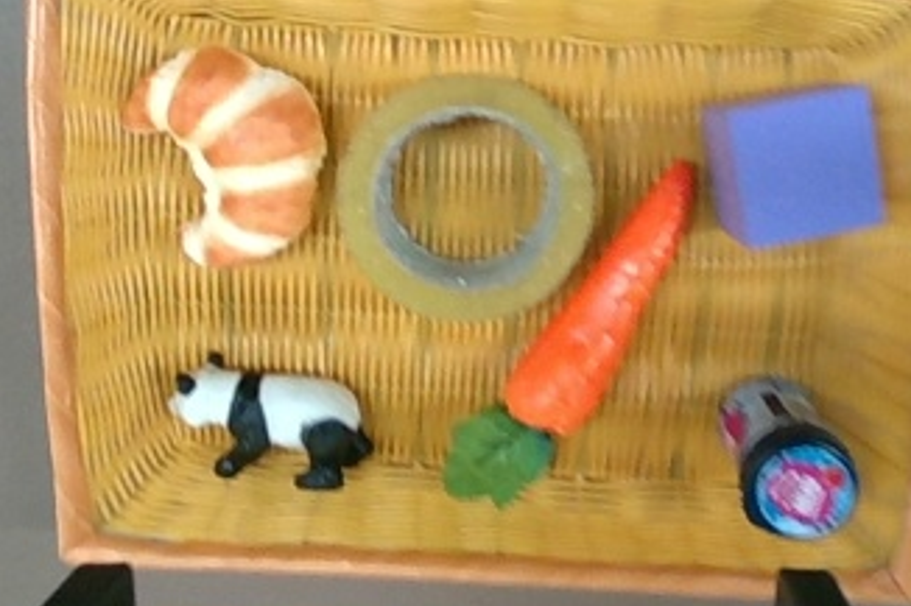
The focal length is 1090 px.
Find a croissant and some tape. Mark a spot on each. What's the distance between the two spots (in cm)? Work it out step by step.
Croissant: at (244, 121), depth ≈ 46.7 cm
Tape: at (448, 289), depth ≈ 48.1 cm
Offset in the image plane ≈ 11.4 cm
Depth offset = 48.1 - 46.7 = 1.4 cm
Distance = √(offset in the image plane² + depth offset²) = √(11.4² + 1.4²) = 11.5 cm
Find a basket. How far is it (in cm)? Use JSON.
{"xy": [635, 37], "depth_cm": 50.5}
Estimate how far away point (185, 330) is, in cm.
53.1
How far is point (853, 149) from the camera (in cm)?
45.8
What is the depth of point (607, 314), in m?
0.499
